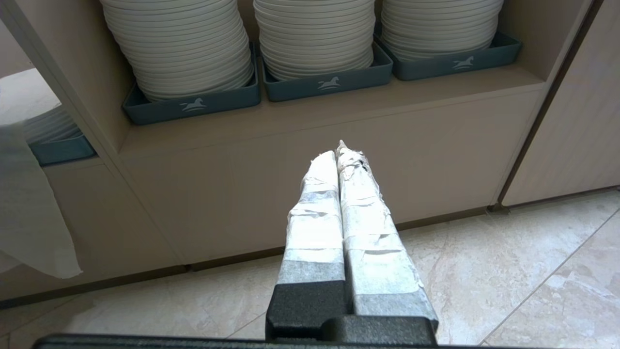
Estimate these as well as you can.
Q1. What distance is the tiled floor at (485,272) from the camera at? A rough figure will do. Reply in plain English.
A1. Roughly 75 cm.

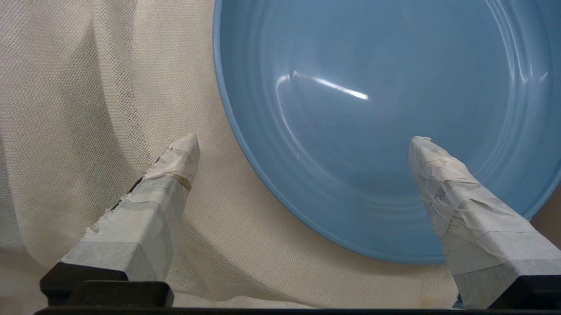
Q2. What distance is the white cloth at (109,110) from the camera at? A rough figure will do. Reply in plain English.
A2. Roughly 12 cm.

